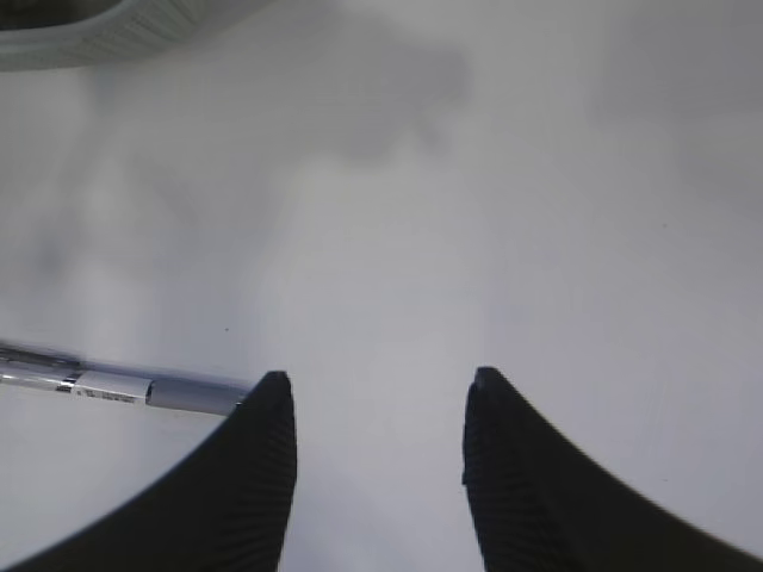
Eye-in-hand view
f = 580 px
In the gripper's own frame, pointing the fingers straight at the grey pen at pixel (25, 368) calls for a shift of 15.7 centimetres to the left and 8.0 centimetres down.
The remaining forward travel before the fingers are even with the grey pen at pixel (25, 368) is 12.7 centimetres.
